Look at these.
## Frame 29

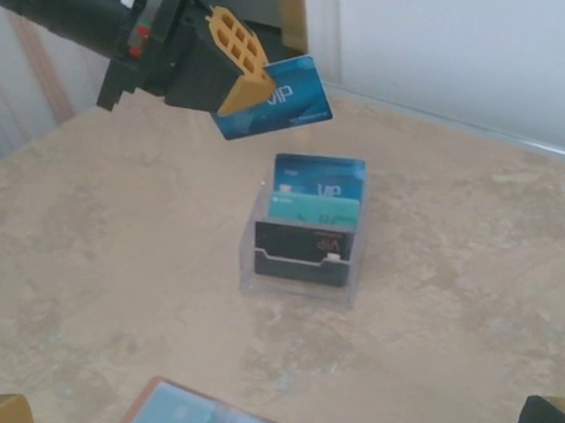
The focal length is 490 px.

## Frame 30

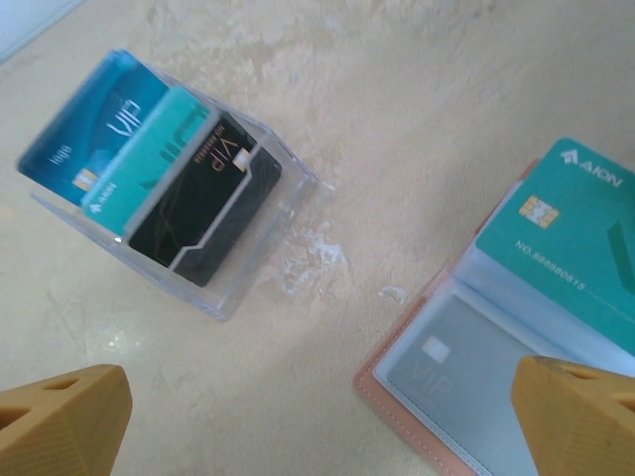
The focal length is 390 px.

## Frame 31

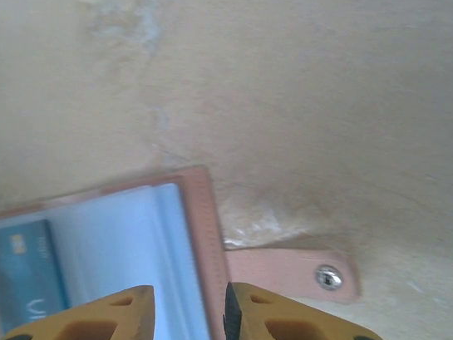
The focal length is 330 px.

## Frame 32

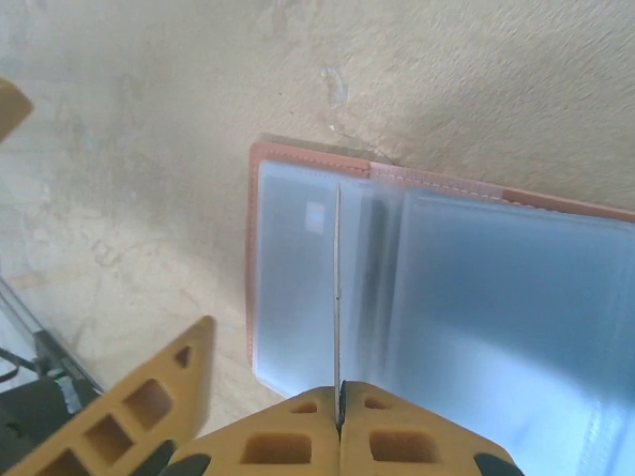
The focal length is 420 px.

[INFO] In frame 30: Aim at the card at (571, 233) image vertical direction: Up
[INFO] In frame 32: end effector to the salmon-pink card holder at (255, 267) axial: 88 millimetres
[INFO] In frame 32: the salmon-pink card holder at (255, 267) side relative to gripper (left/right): Left
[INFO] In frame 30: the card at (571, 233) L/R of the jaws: Right
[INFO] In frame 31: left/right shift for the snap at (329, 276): Right by 59 millimetres
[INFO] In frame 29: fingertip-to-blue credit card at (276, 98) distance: 274 millimetres
